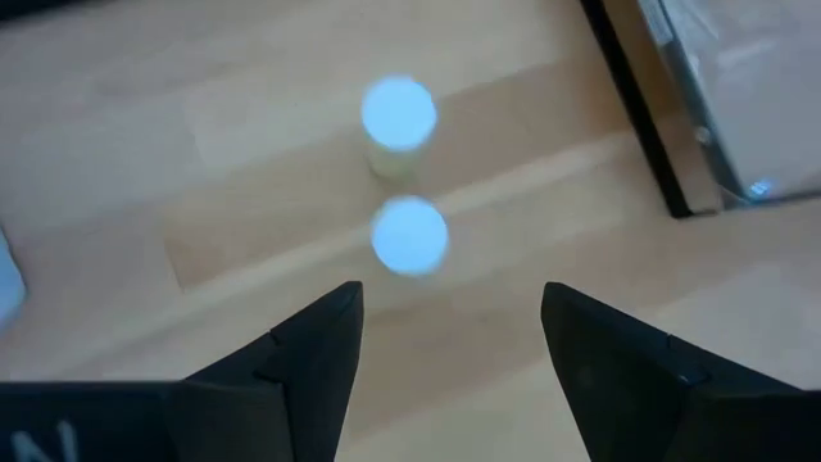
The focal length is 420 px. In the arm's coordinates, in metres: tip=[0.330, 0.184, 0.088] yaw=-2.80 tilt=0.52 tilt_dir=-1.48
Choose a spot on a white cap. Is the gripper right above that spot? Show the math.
White cap: pixel (408, 226)
Where the gripper would land: (410, 302)
Error right in the image: about -0.009 m
Error up in the image: about 0.026 m
Image right, in the arm's axes = (cos(yaw), sin(yaw)) = (cos(-2.80), sin(-2.80)) = (-0.942, -0.335)
Image up, in the arm's axes = (-sin(yaw), cos(yaw)) = (0.335, -0.942)
Move = error right * image right + error up * image up = -0.009 * (-0.942, -0.335) + 0.026 * (0.335, -0.942) = (0.017, -0.021) m
Target = tip + move = (0.330, 0.184) + (0.017, -0.021) = (0.347, 0.163) m
Length of the move = sqrt(0.017^2 + (-0.021)^2) = 0.027 m
Lined up (within 0.02 m)? 0.027 >= 0.02, so no
